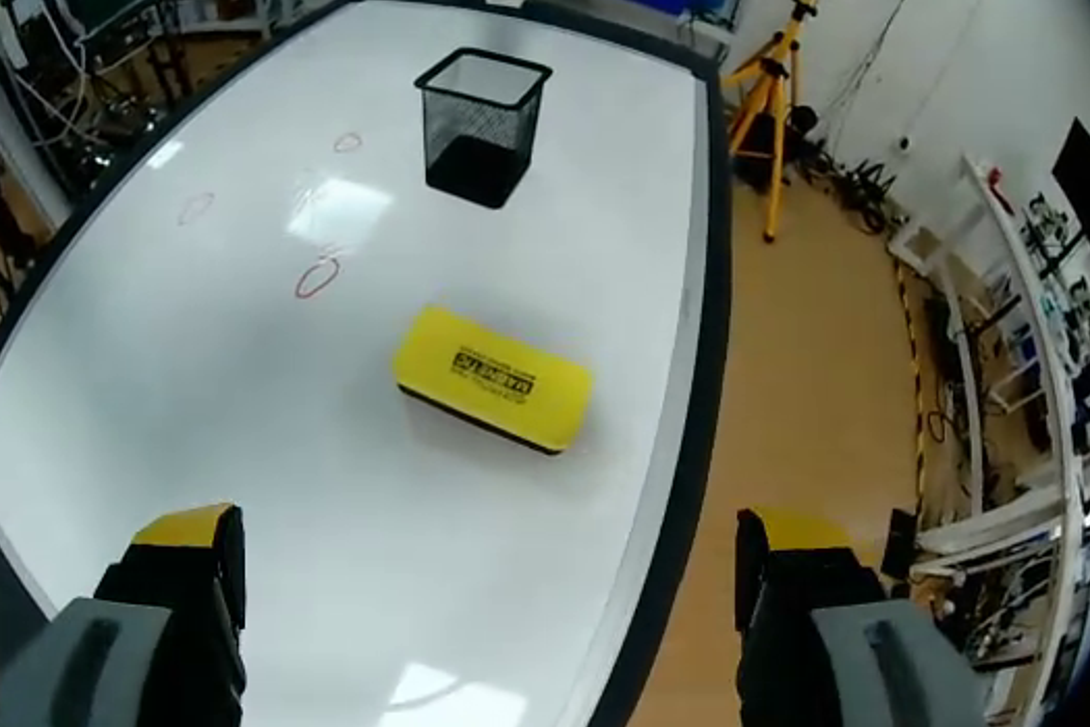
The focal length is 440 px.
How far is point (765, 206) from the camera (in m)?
1.59
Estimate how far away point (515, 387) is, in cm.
23.8
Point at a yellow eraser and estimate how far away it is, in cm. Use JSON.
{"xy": [491, 379], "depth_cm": 24.0}
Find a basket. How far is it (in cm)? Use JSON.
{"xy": [476, 129], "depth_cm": 28.1}
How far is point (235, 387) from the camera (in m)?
0.25
